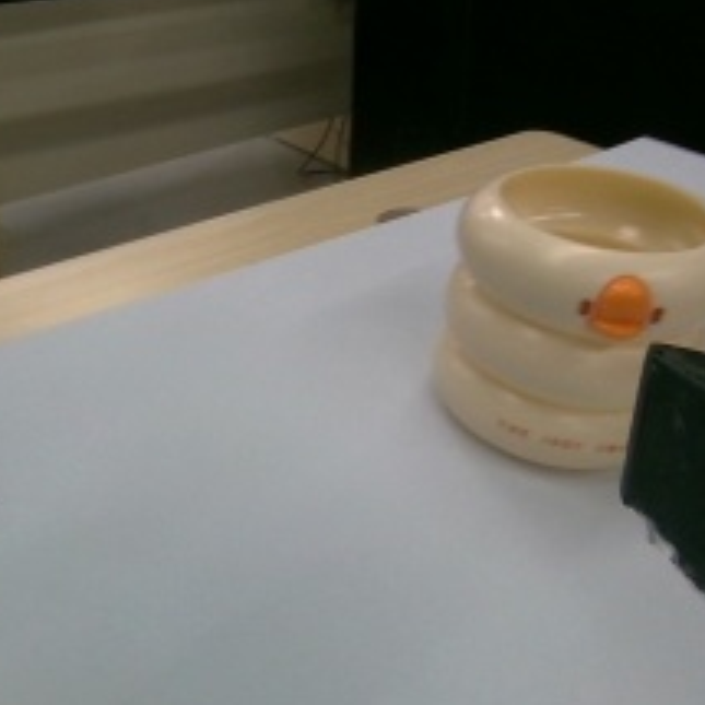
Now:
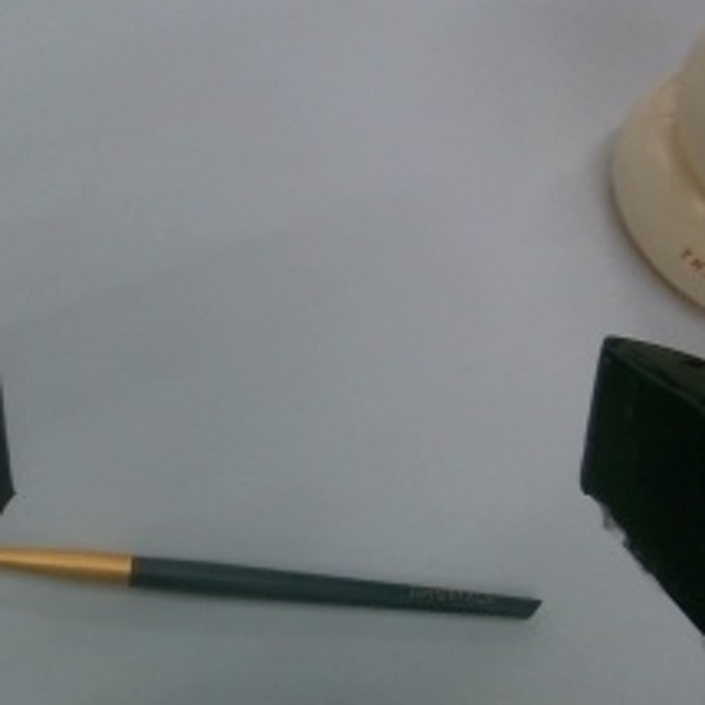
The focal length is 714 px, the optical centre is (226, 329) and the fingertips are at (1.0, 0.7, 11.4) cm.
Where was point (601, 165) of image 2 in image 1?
[435, 394]
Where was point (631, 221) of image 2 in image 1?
[462, 419]
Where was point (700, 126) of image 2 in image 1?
[474, 343]
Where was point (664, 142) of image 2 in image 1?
[460, 361]
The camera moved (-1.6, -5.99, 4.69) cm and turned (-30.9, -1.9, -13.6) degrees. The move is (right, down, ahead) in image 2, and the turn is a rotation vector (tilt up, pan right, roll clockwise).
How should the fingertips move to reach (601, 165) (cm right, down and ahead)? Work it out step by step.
In image 1: (435, 394)
Lens distortion: small
Corrected for the turn = (435, 394) rotated by (30.9, 1.9, 13.6) degrees = (506, 47)
Parallax in y = 47 - 165 = -118 px
Pixels from centre = 47 - 329 = -282 px
Depth = (focal length * move down - pixels from centre * move ahead) / parallax = (714 * (-5.99) - (-282) * 4.69) / (-118) = (-4276.86 - (-1322.58)) / (-118) = -2954.28 / (-118) = 25.0 cm
Right of the camera = (x - centre x) * depth / focal length = (601 - 226) * 25.0 / 714 = 13.1 cm
Down from the camera = (y - centre y) * depth / focal length = (165 - 329) * 25.0 / 714 = -5.7 cm
From the fingertips = (right, down, depth) - fingertips = (13.1, -5.7, 25.0) - (1.0, 0.7, 11.4) = (12.1, -6.4, 13.6) cm
Would the fingertips close on that exact spot? no
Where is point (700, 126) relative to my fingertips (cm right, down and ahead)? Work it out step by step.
In image 1: (474, 343)
Lens distortion: small
Corrected for the turn = (474, 343) rotated by (30.9, 1.9, 13.6) degrees = (573, -2)
Parallax in y = -2 - 126 = -128 px
Pixels from centre = -2 - 329 = -331 px
Depth = (focal length * move down - pixels from centre * move ahead) / parallax = (714 * (-5.99) - (-331) * 4.69) / (-128) = (-4276.86 - (-1552.39)) / (-128) = -2724.47 / (-128) = 21.3 cm
Right of the camera: about 14.3 cm
Down from the camera: about -6.1 cm
From the fingertips = (right, down, depth) - fingertips = (14.3, -6.1, 21.3) - (1.0, 0.7, 11.4) = (13.3, -6.8, 9.9) cm
Would the fingertips close on that exact spot? no
